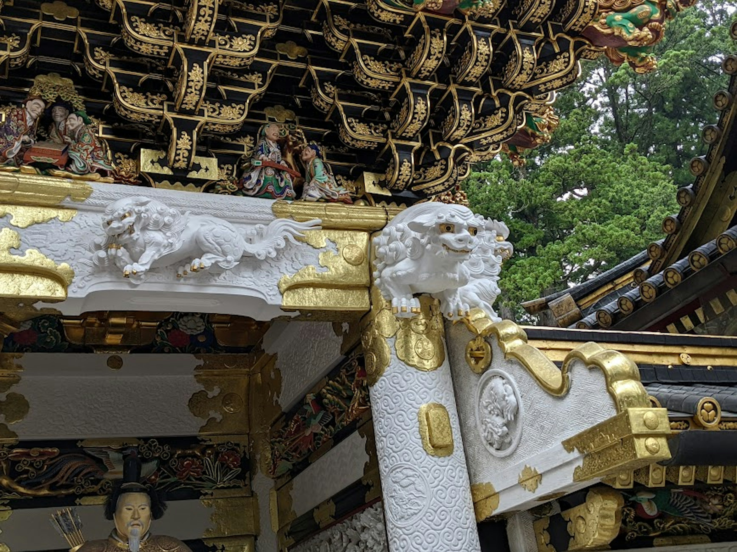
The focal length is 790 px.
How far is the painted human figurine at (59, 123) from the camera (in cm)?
381.4
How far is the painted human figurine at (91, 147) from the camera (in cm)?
383.4
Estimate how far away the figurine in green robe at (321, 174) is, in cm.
431.6
